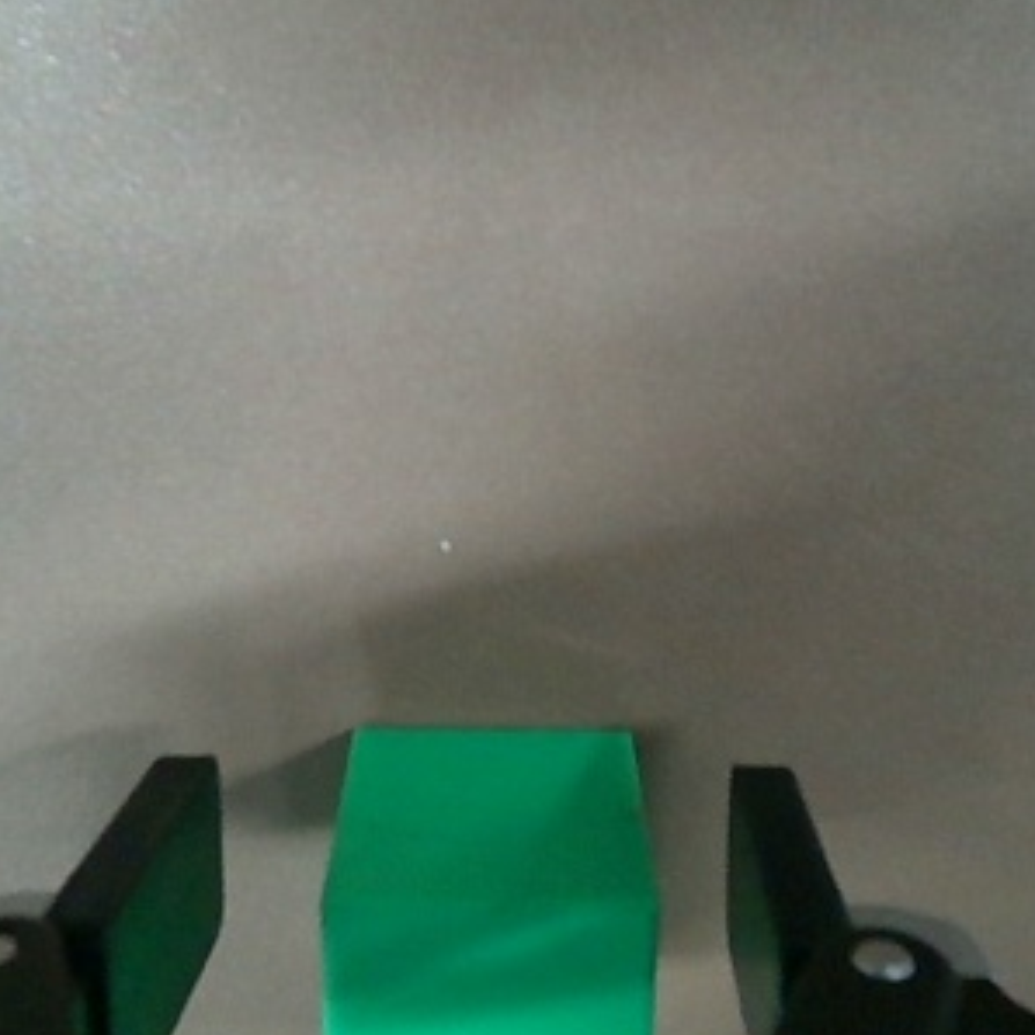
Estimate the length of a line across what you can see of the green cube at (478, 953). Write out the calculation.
True span ≈ 3.3 cm
Endpoints: (321, 953), (658, 953)
Apparent span = 658 − 321 = 337 px
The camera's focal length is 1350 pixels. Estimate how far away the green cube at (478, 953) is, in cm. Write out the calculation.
Depth = focal length × true span / apparent span = 1350 × 3.3 / 337 = 13.2 cm
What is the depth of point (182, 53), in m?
0.142
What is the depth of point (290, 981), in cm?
16.9
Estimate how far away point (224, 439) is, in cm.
15.1
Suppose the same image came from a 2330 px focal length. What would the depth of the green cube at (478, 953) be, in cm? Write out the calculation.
Depth = focal length × true span / apparent span = 2330 × 3.3 / 337 = 22.8 cm
